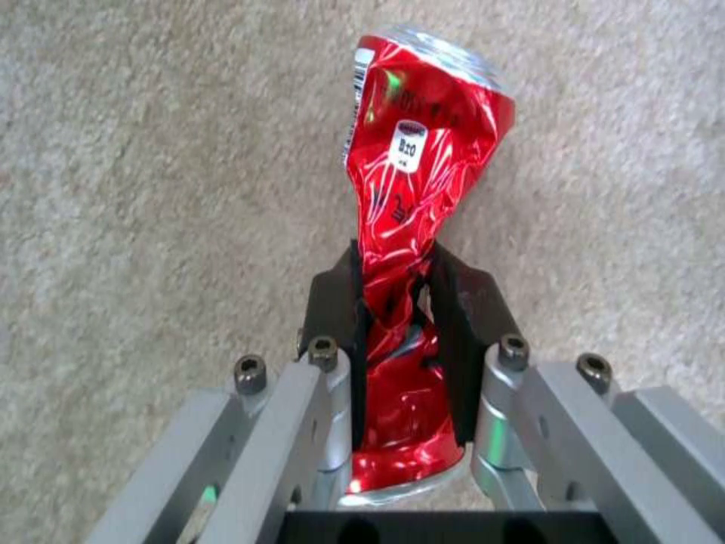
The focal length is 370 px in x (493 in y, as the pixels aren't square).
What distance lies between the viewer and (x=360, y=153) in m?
0.116

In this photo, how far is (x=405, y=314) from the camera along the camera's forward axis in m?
0.118

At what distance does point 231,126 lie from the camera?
14.8 centimetres

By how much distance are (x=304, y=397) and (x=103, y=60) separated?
0.155 metres

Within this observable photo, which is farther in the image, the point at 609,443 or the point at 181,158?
the point at 181,158

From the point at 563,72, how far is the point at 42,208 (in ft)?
0.713

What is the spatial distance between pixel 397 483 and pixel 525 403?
0.053 m

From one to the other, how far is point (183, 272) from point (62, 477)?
7.8cm

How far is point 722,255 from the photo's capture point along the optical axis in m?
0.140

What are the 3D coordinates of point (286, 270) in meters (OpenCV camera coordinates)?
(-0.030, -0.001, 0.143)

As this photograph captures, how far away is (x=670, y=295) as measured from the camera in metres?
0.140

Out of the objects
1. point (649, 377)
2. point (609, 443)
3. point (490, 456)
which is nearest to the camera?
point (609, 443)

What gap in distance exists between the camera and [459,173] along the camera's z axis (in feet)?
0.375

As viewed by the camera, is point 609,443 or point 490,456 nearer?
point 609,443

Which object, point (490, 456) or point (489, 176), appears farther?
point (489, 176)

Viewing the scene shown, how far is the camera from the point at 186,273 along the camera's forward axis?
0.146 m

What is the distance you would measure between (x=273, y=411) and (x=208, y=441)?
0.013 metres

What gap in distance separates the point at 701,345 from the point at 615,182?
0.184 ft

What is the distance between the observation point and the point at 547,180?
0.144 metres

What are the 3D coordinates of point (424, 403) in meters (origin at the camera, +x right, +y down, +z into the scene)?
(0.020, 0.031, 0.117)

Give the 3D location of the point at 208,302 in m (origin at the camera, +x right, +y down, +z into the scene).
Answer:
(-0.061, 0.008, 0.144)

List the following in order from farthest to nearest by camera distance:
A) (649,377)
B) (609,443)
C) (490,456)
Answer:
(649,377) → (490,456) → (609,443)

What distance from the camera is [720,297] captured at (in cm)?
13.9
